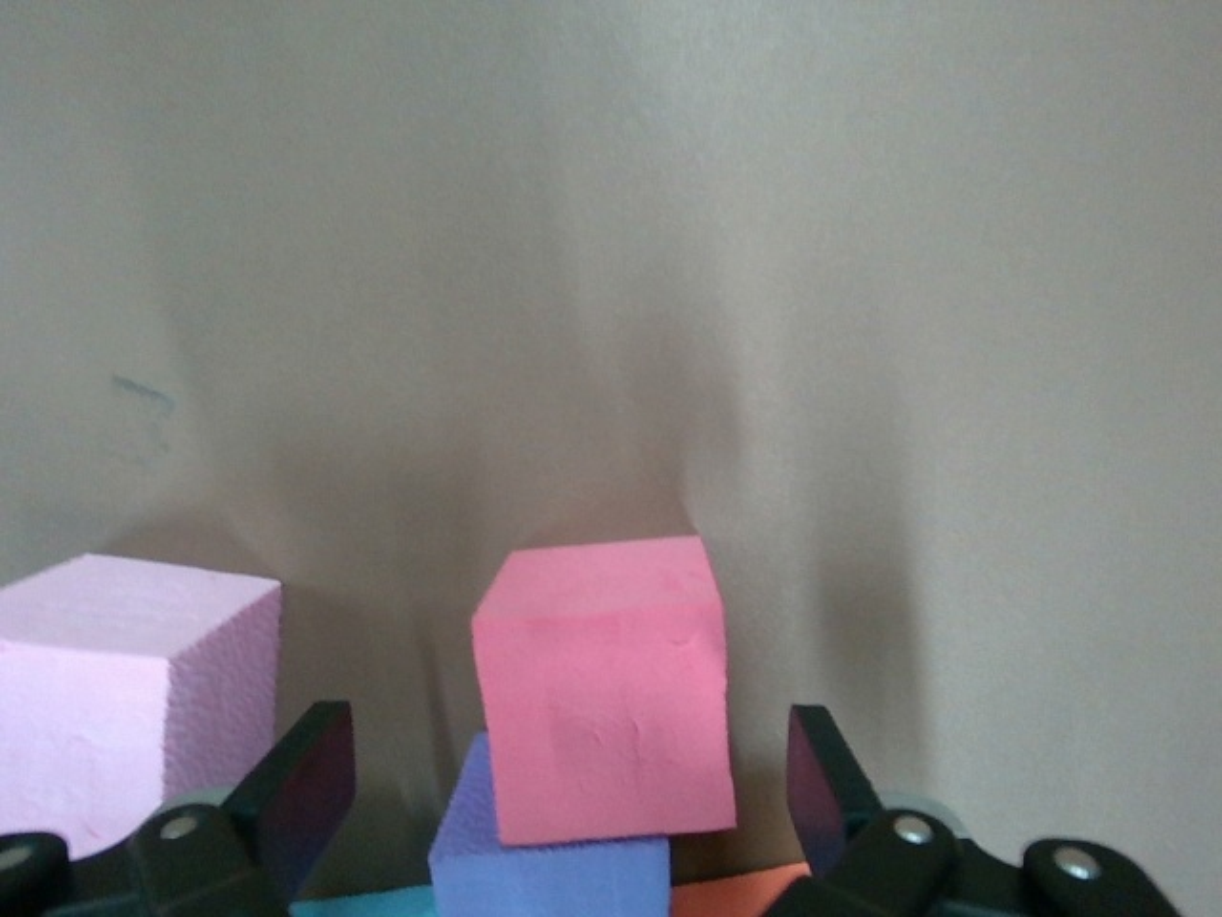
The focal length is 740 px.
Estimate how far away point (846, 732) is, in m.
0.239
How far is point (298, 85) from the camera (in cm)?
20.8
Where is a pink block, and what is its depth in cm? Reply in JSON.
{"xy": [600, 639], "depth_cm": 17.4}
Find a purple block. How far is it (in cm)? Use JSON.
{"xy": [482, 877], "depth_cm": 18.1}
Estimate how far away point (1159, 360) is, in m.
0.217
